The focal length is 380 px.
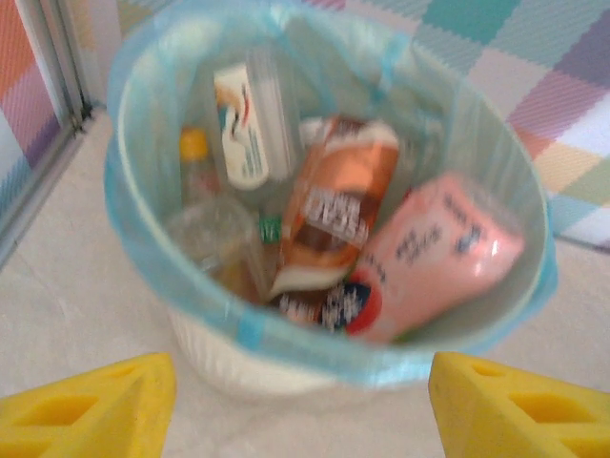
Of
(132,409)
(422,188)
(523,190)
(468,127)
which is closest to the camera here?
(132,409)

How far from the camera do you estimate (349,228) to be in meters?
0.23

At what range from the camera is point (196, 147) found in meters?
0.26

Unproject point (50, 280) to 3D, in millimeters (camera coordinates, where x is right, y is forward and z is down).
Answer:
(-280, 417, 56)

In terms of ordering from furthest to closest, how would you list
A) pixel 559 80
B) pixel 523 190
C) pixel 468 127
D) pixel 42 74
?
pixel 42 74 > pixel 559 80 > pixel 468 127 > pixel 523 190

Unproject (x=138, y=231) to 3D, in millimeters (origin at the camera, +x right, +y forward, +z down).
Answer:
(-69, 159, 0)

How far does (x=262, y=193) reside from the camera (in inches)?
10.76

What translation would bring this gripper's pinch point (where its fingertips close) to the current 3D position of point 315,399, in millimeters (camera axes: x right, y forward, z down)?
(17, 332, 157)

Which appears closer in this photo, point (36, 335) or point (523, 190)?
point (523, 190)

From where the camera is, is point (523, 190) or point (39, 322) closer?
point (523, 190)

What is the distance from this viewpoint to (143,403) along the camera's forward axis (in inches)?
2.99

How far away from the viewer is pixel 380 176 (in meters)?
0.23

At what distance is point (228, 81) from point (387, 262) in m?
0.16

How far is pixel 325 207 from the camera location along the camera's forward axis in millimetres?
226

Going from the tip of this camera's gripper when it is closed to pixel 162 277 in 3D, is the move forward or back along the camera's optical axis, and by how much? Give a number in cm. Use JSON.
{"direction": "forward", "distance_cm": 6.2}

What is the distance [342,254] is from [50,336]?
13.49 inches

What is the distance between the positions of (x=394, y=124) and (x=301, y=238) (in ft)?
0.60

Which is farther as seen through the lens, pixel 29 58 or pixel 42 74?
pixel 42 74

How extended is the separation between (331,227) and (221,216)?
0.07 meters

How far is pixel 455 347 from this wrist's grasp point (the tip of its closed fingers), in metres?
0.10

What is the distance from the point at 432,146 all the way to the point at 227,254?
0.687 ft

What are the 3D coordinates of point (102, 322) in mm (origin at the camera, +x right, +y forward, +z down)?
(-217, 409, 101)

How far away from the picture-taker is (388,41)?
0.31m

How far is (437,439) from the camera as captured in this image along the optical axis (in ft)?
1.43

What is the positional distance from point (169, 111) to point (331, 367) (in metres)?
0.18

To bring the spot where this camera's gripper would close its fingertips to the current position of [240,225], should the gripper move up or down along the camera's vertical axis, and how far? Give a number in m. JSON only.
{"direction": "up", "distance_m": 0.038}

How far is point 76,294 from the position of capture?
16.41 inches
